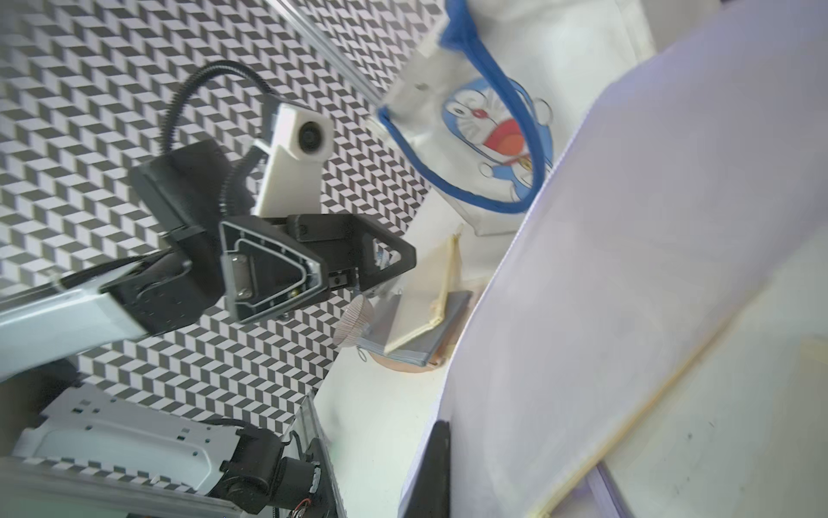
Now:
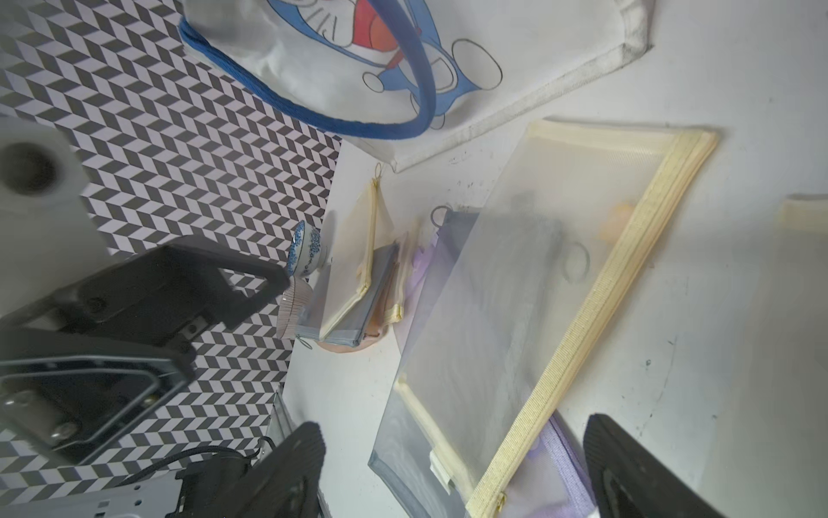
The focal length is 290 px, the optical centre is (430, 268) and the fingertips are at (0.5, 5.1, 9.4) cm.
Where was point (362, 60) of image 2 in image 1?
[484, 155]
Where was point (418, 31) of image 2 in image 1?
[543, 150]
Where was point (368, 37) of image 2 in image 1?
[496, 144]
